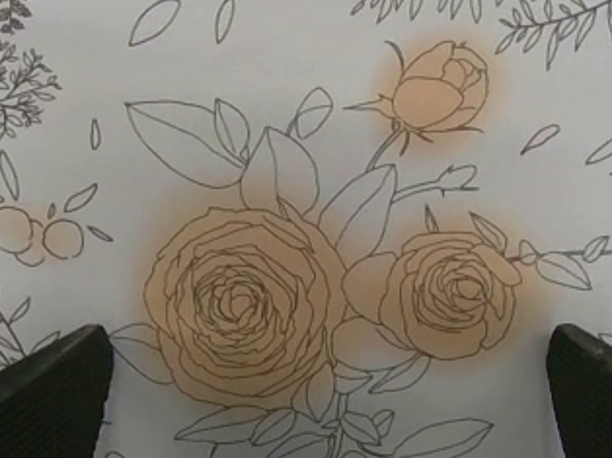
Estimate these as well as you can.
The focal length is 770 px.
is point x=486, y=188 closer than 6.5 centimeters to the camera no
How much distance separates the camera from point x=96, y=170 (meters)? Somewhere near 0.151 meters.
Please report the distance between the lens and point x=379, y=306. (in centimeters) Maybe 15.1 centimeters.
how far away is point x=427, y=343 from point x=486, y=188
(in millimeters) I get 33 millimeters.
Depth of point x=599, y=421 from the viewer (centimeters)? Somewhere near 11.9 centimeters.
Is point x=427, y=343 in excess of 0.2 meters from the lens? no
